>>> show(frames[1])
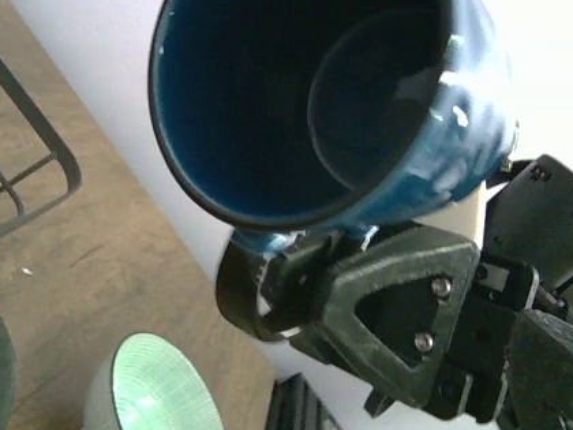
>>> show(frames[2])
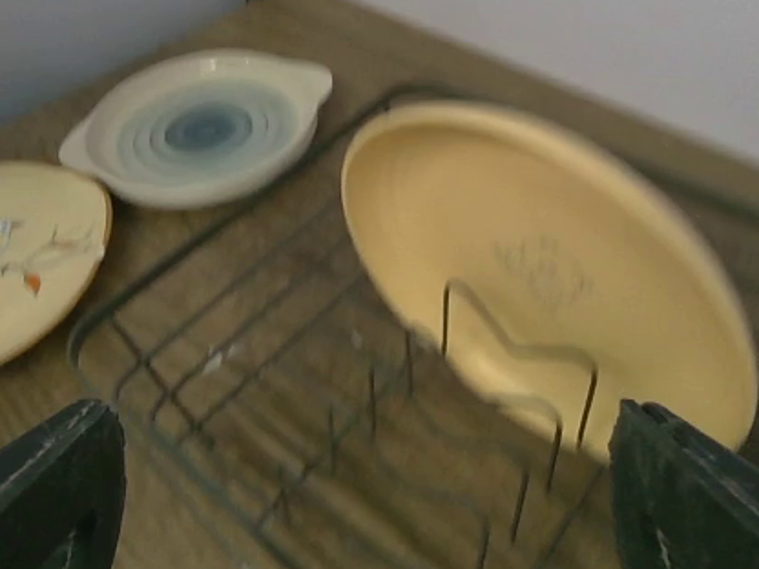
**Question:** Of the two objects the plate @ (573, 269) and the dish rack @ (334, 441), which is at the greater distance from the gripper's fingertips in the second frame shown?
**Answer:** The dish rack.

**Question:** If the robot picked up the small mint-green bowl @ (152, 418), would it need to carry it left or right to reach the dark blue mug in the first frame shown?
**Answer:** Right.

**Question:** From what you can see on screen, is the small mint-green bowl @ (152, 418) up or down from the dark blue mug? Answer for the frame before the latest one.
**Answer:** Down.

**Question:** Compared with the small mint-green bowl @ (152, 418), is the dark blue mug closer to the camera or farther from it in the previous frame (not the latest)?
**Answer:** Closer.

